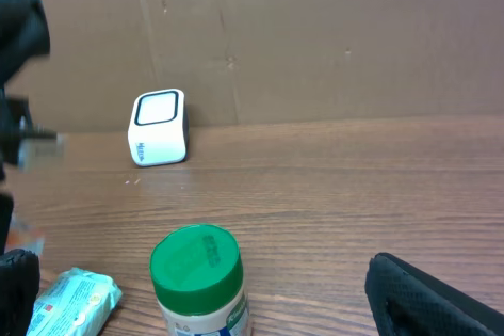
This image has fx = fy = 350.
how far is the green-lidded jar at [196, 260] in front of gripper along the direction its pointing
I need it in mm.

113 millimeters

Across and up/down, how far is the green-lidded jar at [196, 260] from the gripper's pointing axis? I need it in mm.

left by 6 millimeters, down by 104 millimeters

